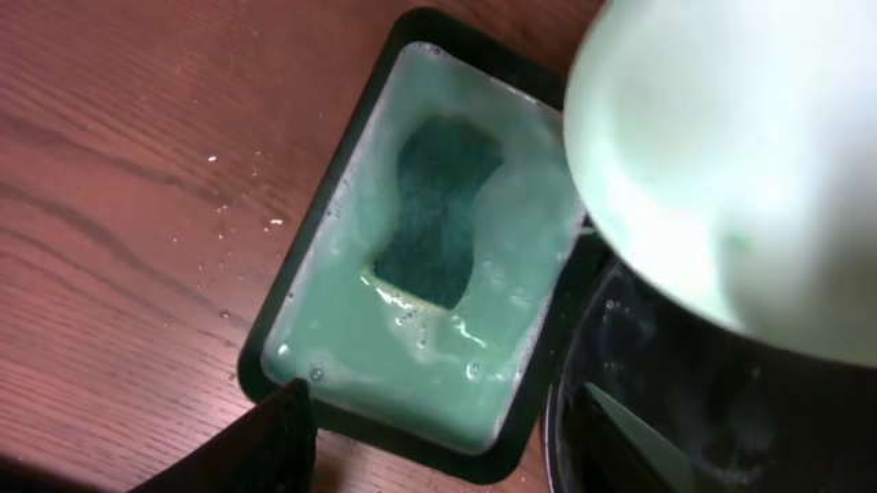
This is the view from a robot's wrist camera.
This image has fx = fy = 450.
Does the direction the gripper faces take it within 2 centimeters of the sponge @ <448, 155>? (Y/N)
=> Y
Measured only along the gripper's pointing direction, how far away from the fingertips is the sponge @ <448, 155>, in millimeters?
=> 239 millimeters
